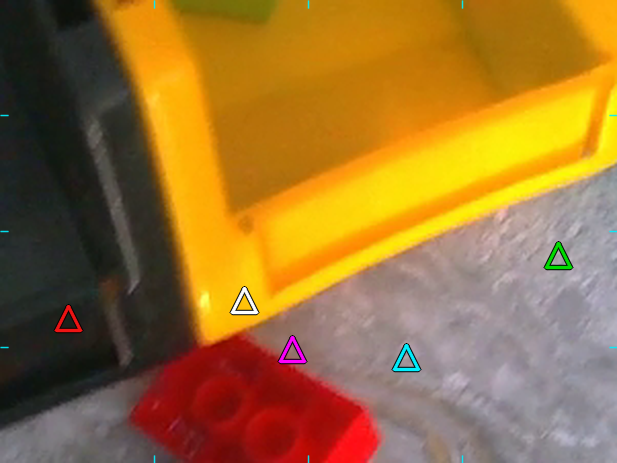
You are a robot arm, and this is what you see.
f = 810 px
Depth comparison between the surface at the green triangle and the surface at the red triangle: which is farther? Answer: The surface at the green triangle
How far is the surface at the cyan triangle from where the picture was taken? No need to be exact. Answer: Roughly 214 mm
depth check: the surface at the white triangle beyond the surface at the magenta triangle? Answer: No
